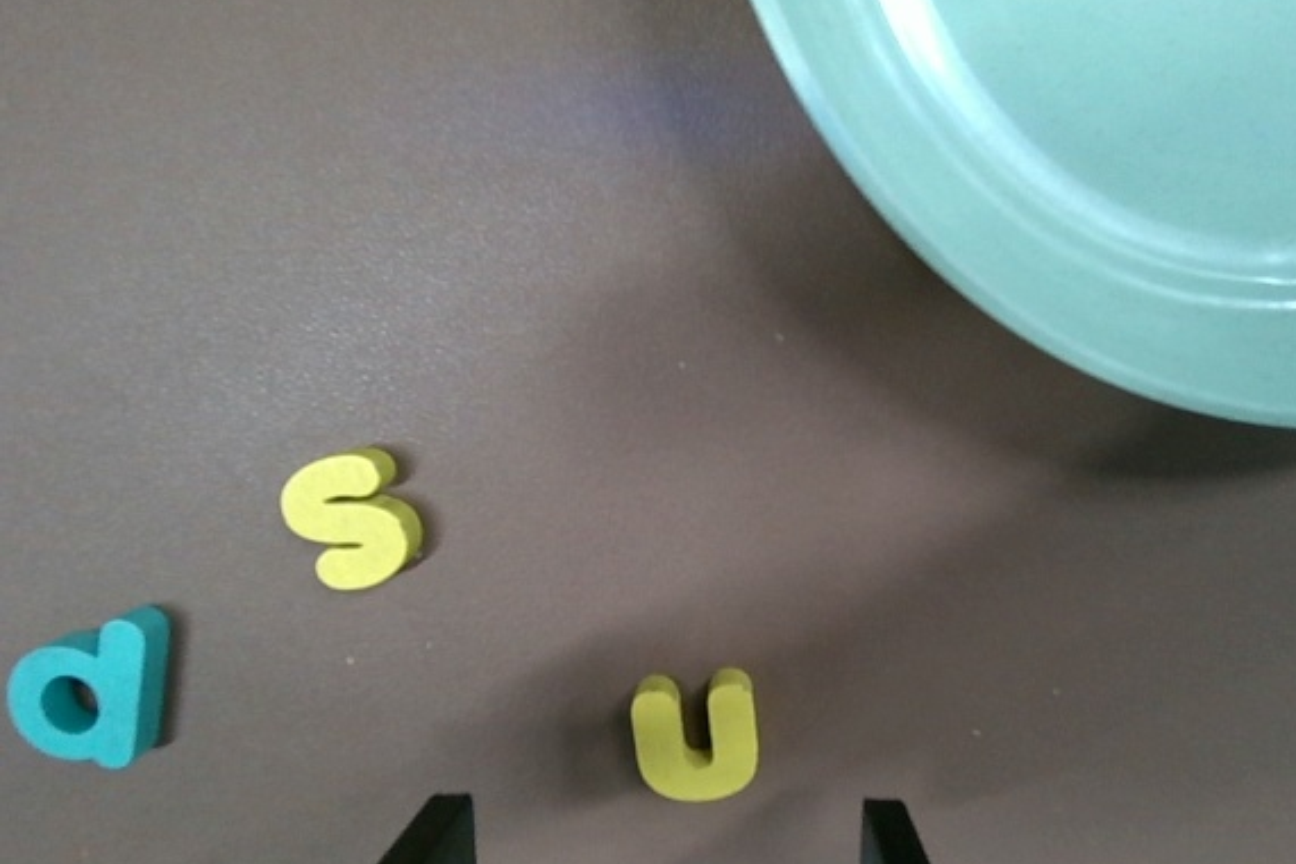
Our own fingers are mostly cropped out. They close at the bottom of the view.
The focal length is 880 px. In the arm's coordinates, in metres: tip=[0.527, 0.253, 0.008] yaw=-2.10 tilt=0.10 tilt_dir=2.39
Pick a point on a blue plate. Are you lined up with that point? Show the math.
Blue plate: pixel (1176, 171)
Going straight down, the gripper lands at: (679, 795)
Gap right in the picture ~ 0.085 m
Gap up in the picture ~ 0.117 m
Picture right, in the arm's axes = (cos(yaw), sin(yaw)) = (cos(-2.10), sin(-2.10)) = (-0.505, -0.863)
Picture up, in the arm's axes = (-sin(yaw), cos(yaw)) = (0.863, -0.505)
Move = gap right * picture right + gap up * picture up = 0.085 * (-0.505, -0.863) + 0.117 * (0.863, -0.505) = (0.058, -0.132) m
Target = tip + move = (0.527, 0.253) + (0.058, -0.132) = (0.585, 0.121) m
Distance to move = sqrt(0.058**2 + (-0.132)**2) = 0.144 m
Lined up (within 0.02 m)? 0.144 >= 0.02, so no
